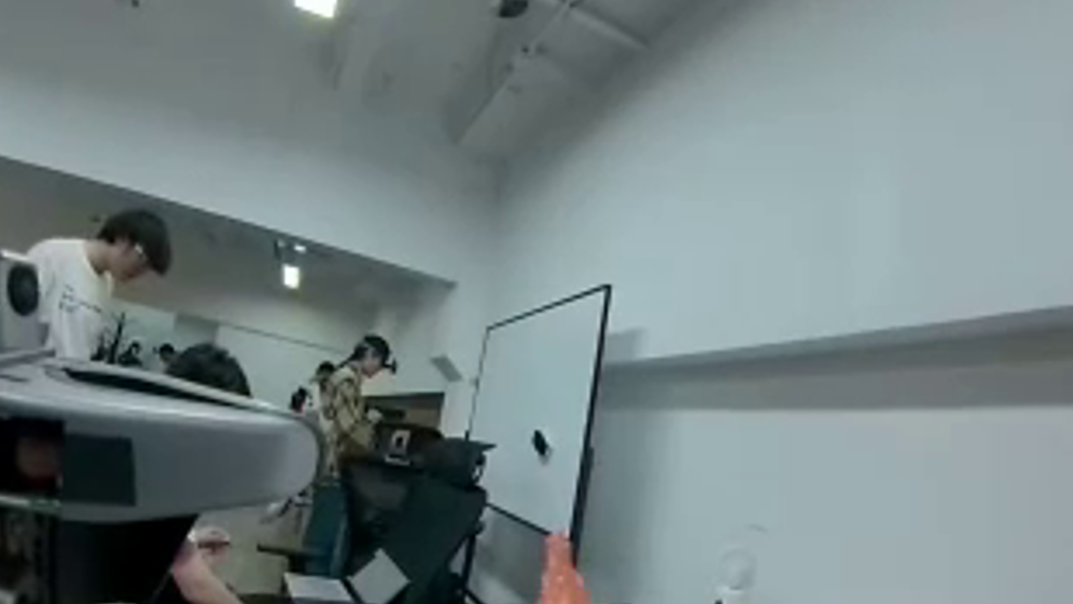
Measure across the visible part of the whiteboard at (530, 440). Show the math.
Actual size ≈ 85.8 cm
Opposite edges: (520, 518), (547, 308)
Apparent size = √((547 - 520)² + (518 - 308)²) = 212 px
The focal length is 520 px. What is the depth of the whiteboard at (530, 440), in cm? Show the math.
Depth = focal length × actual size / apparent size = 520 × 85.8 / 212 = 210.5 cm
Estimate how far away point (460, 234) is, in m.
3.575
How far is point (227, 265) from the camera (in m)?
5.166
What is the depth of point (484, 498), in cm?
158.2
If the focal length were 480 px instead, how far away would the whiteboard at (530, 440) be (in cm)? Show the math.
Depth = focal length × actual size / apparent size = 480 × 85.8 / 212 = 194.3 cm
